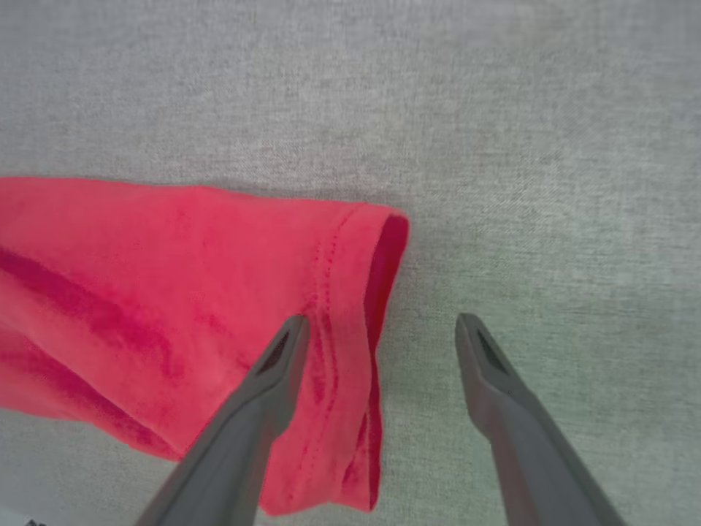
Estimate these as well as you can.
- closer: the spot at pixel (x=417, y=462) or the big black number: not in the image
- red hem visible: yes
